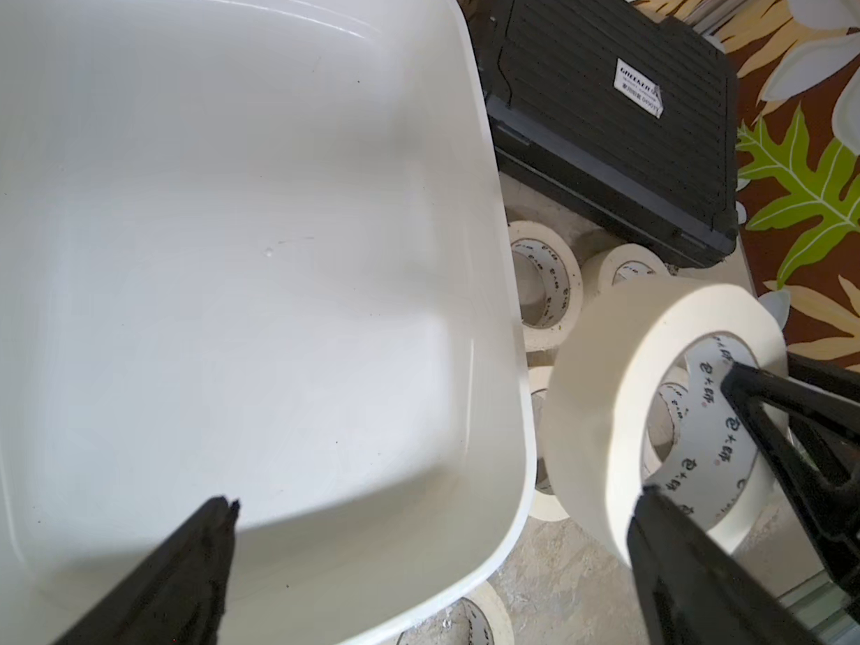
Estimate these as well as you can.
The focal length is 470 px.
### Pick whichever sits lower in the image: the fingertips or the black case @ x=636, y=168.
the fingertips

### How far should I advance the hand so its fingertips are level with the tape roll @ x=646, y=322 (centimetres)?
8.5 centimetres

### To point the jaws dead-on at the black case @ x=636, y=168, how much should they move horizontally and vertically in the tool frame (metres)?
right by 0.197 metres; down by 0.050 metres

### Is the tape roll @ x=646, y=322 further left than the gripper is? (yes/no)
no

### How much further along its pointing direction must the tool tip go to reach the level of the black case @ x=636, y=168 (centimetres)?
40.1 centimetres

